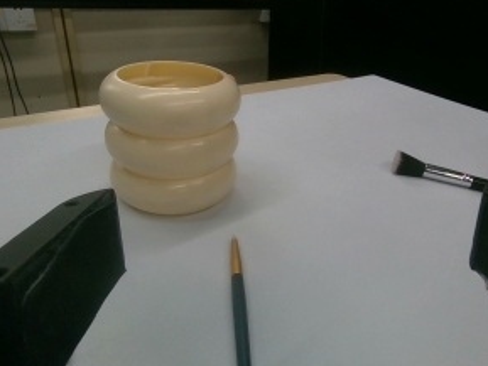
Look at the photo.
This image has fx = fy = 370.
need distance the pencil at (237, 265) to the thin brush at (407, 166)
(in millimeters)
219
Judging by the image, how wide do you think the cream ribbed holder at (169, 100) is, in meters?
0.096
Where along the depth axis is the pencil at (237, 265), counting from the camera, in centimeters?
23.4
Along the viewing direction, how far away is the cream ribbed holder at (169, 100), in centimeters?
23.7
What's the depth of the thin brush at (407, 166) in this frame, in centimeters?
36.4
